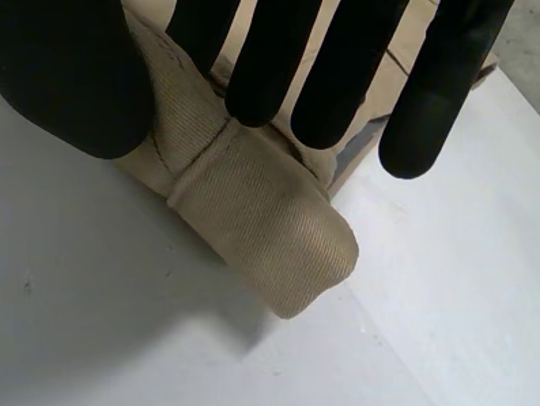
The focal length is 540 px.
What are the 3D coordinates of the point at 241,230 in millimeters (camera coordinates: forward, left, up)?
(130, 7, -7)

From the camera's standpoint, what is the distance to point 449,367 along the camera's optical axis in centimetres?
20.4

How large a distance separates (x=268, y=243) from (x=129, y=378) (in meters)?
0.043

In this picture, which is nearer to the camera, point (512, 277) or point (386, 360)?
point (386, 360)

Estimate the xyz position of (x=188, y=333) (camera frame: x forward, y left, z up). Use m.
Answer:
(0.135, 0.020, -0.032)

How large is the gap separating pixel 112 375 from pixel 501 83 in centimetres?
58.1

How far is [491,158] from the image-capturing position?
385mm

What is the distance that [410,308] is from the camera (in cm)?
20.8

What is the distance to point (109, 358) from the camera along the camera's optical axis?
0.386 feet

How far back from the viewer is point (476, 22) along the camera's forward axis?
123 millimetres

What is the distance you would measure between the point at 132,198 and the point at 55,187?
0.022 metres

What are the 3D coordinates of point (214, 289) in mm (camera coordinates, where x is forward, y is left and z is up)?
(148, 15, -24)

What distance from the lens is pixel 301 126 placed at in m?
0.144

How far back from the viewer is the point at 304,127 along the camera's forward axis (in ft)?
0.472

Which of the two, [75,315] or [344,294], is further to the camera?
[344,294]

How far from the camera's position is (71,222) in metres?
0.129

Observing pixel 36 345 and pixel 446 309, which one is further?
pixel 446 309

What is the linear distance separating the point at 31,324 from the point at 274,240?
5.6cm

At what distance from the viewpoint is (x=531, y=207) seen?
0.383m

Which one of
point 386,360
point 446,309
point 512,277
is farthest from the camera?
point 512,277

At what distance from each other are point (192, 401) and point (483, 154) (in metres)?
0.312

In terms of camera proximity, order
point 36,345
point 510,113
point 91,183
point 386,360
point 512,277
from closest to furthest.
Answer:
point 36,345, point 91,183, point 386,360, point 512,277, point 510,113
